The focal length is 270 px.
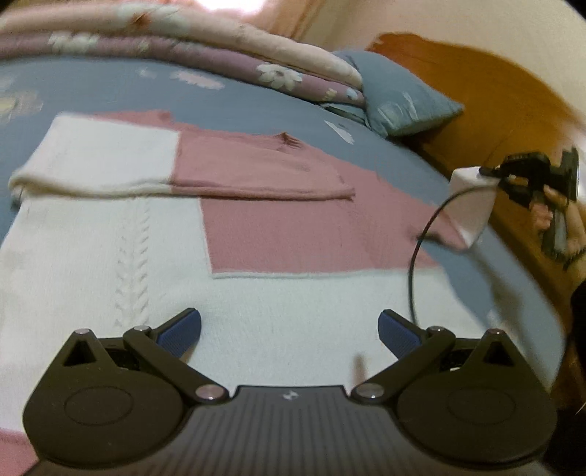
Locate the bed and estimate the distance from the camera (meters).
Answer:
[256, 106], 0.549 meters

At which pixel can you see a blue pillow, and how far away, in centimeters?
[407,95], 85.6 centimeters

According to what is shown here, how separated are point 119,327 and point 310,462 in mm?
125

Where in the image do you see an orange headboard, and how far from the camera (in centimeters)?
(494, 92), 72.0 centimeters

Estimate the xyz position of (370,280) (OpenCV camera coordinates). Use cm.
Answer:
(7.4, 3.1, 24.2)

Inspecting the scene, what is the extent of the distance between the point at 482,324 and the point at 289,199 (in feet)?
0.966

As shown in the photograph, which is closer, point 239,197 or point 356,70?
point 239,197

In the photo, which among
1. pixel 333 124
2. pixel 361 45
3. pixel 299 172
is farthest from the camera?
pixel 361 45

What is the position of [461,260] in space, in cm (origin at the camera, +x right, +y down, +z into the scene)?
(29.0, 2.4, 39.5)

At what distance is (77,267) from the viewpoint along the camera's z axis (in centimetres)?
12.9

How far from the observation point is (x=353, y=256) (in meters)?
0.260

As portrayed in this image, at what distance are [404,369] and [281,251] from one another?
6.41 inches

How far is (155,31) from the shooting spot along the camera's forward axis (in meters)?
0.551

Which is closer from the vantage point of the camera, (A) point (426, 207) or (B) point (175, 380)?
(B) point (175, 380)

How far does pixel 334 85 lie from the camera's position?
2.892 ft

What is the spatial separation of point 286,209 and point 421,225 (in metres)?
0.227

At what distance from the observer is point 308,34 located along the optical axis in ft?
6.225

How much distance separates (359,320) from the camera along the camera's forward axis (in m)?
0.200

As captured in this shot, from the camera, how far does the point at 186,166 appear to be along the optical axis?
0.242 metres

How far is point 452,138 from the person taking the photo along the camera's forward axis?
0.876 m
